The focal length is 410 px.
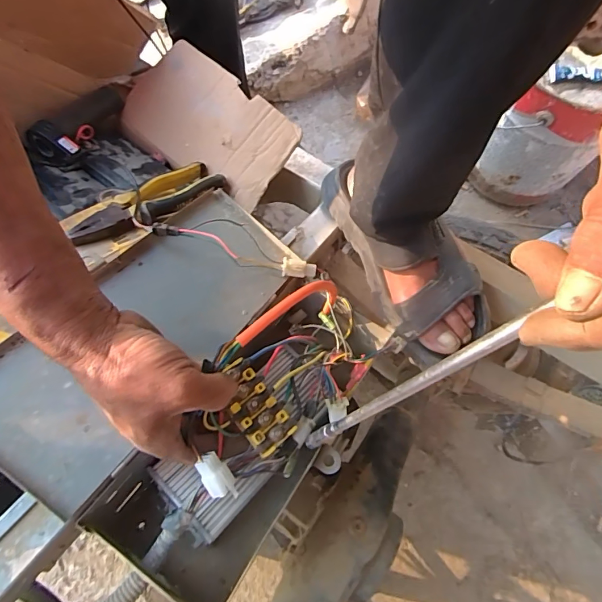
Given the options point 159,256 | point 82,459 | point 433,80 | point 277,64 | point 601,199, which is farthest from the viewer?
point 277,64

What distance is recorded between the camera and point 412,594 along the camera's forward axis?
85.1 cm

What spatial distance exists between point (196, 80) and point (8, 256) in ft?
1.361

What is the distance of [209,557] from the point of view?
1.210ft

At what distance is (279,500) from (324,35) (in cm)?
103.3

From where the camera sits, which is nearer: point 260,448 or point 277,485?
point 260,448

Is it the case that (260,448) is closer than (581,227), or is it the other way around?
(581,227)

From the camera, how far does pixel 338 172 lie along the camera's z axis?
1.654ft

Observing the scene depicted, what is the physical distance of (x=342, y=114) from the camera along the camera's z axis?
1.085 metres

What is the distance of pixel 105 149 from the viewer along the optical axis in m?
0.550

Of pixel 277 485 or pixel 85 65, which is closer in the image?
pixel 277 485

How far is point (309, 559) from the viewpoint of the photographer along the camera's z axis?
485mm

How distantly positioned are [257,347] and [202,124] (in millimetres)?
337

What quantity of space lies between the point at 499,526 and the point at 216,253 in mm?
885

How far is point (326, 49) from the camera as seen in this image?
3.362 ft

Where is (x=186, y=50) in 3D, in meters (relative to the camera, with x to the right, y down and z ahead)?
(-0.155, -0.338, 0.555)

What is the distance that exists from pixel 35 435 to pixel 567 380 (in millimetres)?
713

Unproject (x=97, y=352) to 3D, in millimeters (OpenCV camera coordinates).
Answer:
(-124, 32, 250)

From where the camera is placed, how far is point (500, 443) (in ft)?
3.029

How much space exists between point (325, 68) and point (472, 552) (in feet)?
3.899

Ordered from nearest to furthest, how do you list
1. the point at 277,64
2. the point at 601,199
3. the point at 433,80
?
the point at 601,199 → the point at 433,80 → the point at 277,64

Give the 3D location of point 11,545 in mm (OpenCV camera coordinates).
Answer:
(-198, 168, 282)

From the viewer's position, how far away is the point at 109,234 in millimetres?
437
